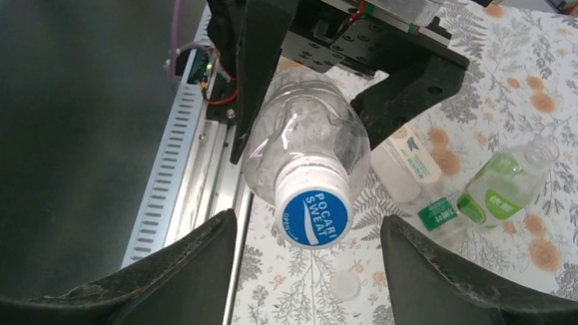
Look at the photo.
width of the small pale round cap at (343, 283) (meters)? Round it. 0.04 meters
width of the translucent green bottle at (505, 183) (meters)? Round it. 0.06 meters
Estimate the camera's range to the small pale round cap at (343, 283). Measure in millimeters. 455 millimeters
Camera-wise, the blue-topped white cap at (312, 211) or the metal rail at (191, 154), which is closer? the blue-topped white cap
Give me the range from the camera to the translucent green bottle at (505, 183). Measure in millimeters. 413 millimeters
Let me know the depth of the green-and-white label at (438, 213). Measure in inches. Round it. 18 inches
